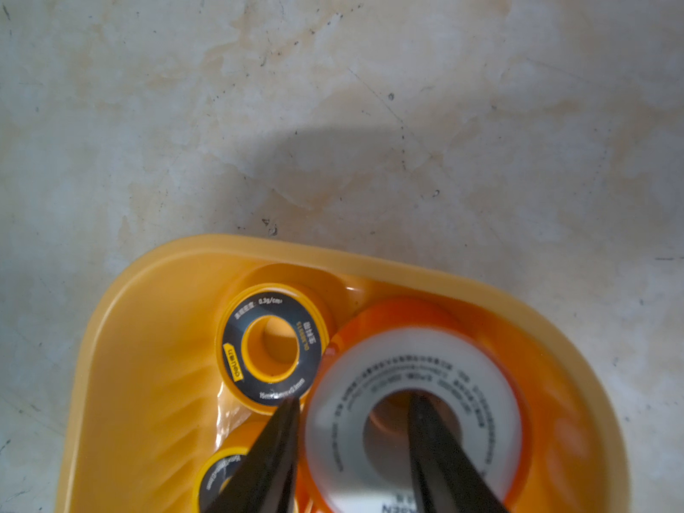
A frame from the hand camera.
Camera's view: is rightward or leftward the way to push the yellow spool seen at (275,328) so it ends up touching the white-faced sealing tape spool seen at (406,358)?
=> Rightward.
If a divider were set up midway between the yellow spool seen at (275,328) and the white-faced sealing tape spool seen at (406,358), which compartment would the white-faced sealing tape spool seen at (406,358) end up in, from the camera's view: left or right?
=> Right.
Which statement about distance from the camera is true: the white-faced sealing tape spool seen at (406,358) is nearer or the yellow spool seen at (275,328) is nearer?
=> The white-faced sealing tape spool is nearer.
Which of the yellow spool seen at (275,328) or the white-faced sealing tape spool seen at (406,358) could the wrist camera touch with a longer straight move?
=> The yellow spool.
